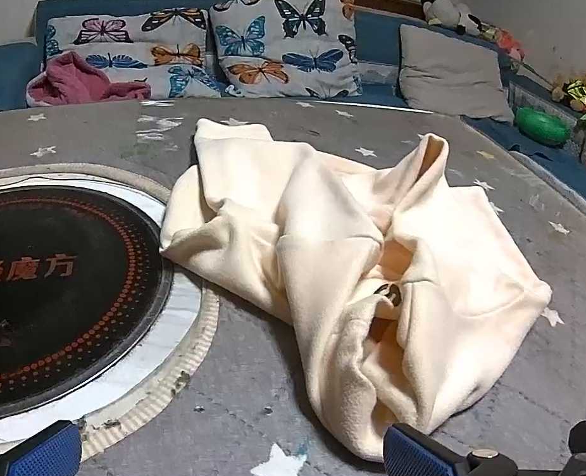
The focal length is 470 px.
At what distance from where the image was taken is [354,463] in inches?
7.63

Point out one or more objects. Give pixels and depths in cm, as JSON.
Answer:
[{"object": "grey star-patterned table", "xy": [231, 475], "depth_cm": 17.9}, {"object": "crumpled cream sweatshirt", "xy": [364, 259], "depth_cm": 24.1}, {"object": "black induction plate", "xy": [3, 297], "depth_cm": 25.2}]

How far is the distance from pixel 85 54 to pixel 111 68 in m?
0.125

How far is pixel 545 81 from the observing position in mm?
2205

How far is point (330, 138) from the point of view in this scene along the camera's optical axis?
53.4 cm

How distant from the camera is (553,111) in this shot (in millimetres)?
2014

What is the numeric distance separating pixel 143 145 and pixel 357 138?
24.6 centimetres

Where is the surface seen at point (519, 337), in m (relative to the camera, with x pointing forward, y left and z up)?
(0.256, -0.138, -0.054)

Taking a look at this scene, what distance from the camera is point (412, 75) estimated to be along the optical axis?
6.791 feet

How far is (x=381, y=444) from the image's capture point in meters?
0.195

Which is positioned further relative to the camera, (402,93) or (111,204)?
(402,93)

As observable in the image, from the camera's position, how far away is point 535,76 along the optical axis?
2240mm

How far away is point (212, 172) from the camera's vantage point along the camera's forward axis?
1.161 ft

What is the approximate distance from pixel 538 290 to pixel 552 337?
55 mm

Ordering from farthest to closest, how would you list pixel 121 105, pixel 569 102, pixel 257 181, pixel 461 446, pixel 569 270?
1. pixel 569 102
2. pixel 121 105
3. pixel 569 270
4. pixel 257 181
5. pixel 461 446

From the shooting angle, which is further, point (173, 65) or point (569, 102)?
point (569, 102)

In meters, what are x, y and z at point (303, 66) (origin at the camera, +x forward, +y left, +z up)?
(1.846, -0.057, 0.703)

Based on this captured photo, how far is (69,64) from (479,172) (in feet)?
4.500
